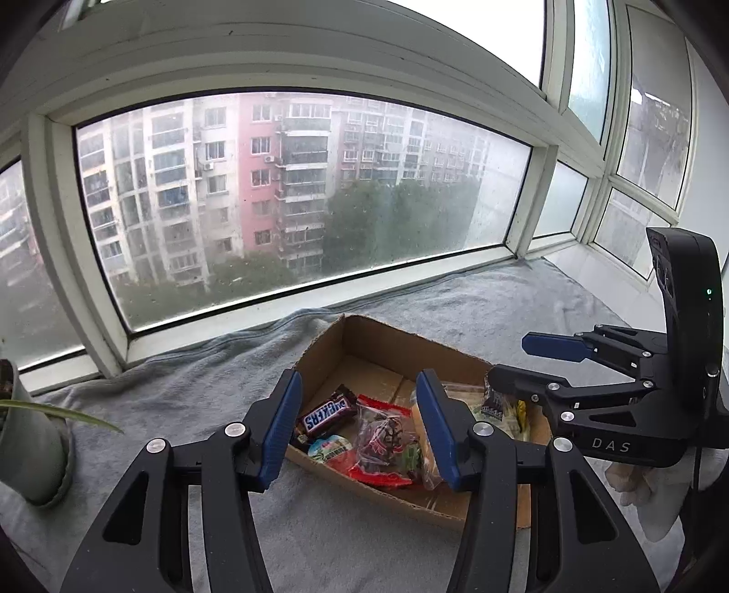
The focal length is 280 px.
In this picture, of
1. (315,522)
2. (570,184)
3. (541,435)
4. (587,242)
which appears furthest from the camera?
(587,242)

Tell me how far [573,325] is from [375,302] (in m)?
0.42

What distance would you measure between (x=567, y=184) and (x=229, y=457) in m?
1.13

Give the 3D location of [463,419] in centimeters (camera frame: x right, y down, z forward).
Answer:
(3.4, 3.7, 8.1)

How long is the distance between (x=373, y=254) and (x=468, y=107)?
287mm

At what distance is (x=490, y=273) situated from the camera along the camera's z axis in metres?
0.57

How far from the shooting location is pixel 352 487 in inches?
7.57

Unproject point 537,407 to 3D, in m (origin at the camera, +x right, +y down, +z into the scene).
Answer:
(0.198, 0.115, 0.251)

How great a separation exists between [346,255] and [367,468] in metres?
0.31

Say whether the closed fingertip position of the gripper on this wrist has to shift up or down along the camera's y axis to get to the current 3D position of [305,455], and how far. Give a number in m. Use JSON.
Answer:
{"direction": "down", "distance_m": 0.077}

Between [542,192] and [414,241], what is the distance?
390 mm

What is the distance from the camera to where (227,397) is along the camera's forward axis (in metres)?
0.28

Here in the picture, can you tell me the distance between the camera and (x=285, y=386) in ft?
0.33

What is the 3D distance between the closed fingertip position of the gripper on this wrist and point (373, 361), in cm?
20.8

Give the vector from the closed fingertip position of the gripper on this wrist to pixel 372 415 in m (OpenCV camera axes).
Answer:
(0.011, 0.063, 0.102)

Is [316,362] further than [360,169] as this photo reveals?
No

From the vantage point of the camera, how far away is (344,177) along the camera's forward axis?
1.142 ft

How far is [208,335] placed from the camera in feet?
1.07

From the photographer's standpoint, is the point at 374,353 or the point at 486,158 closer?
the point at 374,353

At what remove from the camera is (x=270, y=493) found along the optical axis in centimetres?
20.2

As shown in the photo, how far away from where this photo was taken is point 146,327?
299 millimetres

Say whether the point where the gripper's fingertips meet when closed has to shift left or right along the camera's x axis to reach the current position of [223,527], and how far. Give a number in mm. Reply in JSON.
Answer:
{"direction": "left", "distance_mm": 29}

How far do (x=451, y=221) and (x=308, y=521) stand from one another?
52.8 centimetres

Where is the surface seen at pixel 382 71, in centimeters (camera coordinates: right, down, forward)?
(2.4, -24.4, 22.1)

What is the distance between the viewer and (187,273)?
303 millimetres

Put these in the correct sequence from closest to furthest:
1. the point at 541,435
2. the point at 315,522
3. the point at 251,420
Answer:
the point at 251,420
the point at 315,522
the point at 541,435
